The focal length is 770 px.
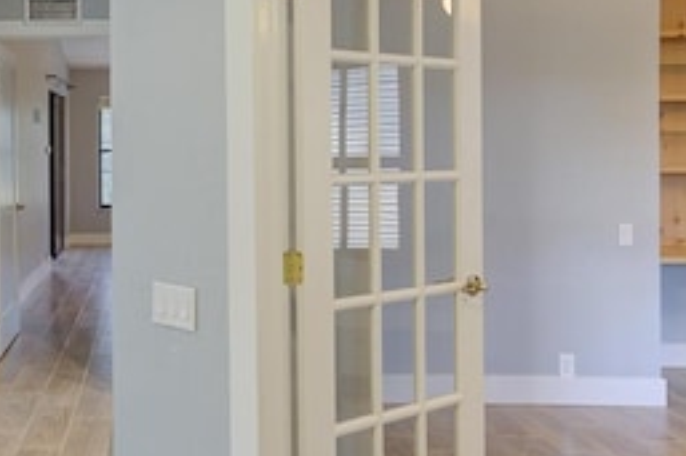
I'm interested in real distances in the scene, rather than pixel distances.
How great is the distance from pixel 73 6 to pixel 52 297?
347 cm

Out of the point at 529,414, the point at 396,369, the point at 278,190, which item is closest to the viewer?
the point at 278,190

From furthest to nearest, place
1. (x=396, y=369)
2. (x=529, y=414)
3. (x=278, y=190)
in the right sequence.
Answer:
(x=529, y=414) > (x=396, y=369) > (x=278, y=190)

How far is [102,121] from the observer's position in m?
10.8

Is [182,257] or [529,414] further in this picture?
[529,414]

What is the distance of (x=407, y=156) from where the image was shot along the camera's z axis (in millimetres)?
2476

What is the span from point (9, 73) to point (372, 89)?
391cm

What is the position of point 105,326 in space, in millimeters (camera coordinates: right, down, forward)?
(-1930, 808, 6037)

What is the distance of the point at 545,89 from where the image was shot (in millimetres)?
4598

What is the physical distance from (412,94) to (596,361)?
2.79 metres

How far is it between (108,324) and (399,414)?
417 centimetres

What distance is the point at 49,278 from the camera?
8069 mm

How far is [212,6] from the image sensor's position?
6.86 feet

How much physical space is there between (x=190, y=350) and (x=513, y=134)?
9.34ft

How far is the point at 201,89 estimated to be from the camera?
7.05 ft

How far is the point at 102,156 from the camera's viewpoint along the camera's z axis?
10.8m

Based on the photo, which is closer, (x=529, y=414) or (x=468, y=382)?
(x=468, y=382)

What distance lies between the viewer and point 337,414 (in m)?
2.33

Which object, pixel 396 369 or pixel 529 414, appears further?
pixel 529 414

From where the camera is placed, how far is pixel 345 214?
2.31m

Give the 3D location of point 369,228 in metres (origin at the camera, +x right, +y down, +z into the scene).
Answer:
(0.06, -0.01, 2.38)

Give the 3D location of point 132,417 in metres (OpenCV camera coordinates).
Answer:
(-0.68, 0.60, 2.42)

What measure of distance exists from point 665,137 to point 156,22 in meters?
4.12
